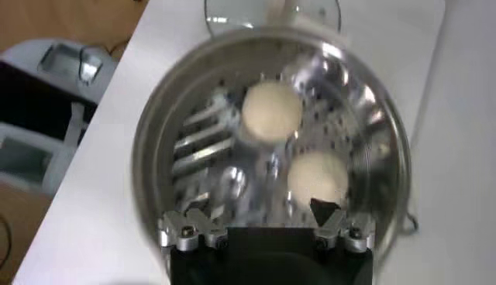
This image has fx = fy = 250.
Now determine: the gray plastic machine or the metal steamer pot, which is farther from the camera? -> The gray plastic machine.
